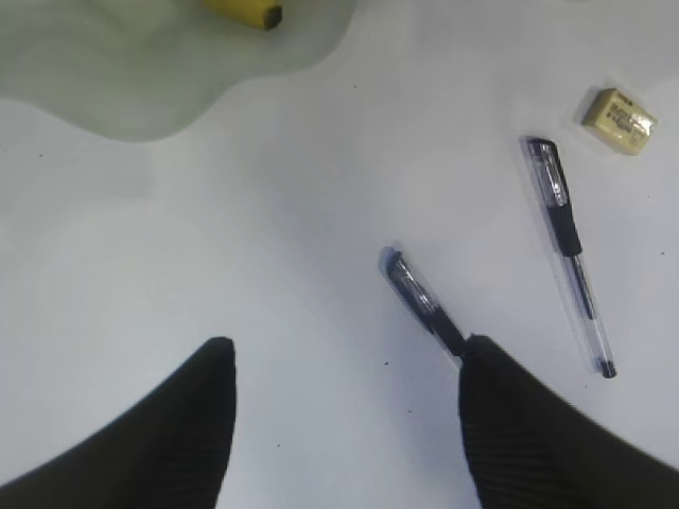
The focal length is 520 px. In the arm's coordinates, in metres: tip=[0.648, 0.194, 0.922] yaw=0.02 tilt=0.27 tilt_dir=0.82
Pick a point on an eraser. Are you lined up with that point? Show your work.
Eraser: at (617, 119)
Going straight down, the gripper lands at: (292, 250)
Offset right in the image: about 0.170 m
Offset up in the image: about 0.066 m
Image right, in the arm's axes = (cos(yaw), sin(yaw)) = (cos(0.02), sin(0.02)) = (1.000, 0.020)
Image up, in the arm's axes = (-sin(yaw), cos(yaw)) = (-0.020, 1.000)
Move = offset right * image right + offset up * image up = 0.170 * (1.000, 0.020) + 0.066 * (-0.020, 1.000) = (0.169, 0.069) m
Target = tip + move = (0.648, 0.194) + (0.169, 0.069) = (0.817, 0.263) m
Length of the move = sqrt(0.169^2 + 0.069^2) = 0.183 m
Lined up (within 0.02 m)? 0.183 >= 0.02, so no
